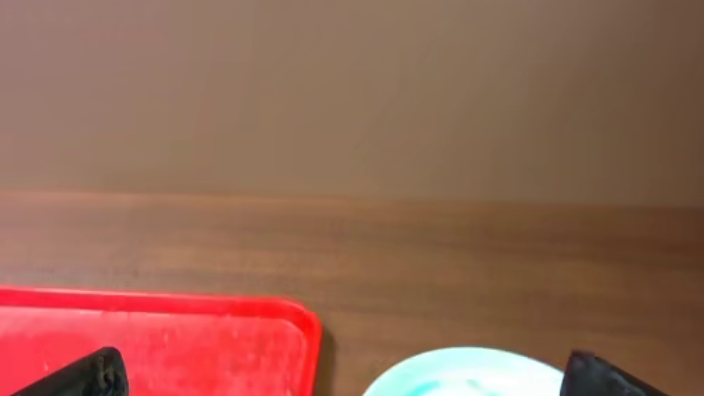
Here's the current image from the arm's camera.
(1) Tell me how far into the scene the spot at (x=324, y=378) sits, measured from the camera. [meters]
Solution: 0.359 meters
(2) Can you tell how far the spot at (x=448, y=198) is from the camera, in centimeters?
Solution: 62.5 centimeters
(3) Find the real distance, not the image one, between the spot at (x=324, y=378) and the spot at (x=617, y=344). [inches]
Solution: 10.0 inches
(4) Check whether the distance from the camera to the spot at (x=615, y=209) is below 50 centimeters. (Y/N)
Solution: N
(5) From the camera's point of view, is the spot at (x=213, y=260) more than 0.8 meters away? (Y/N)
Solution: N
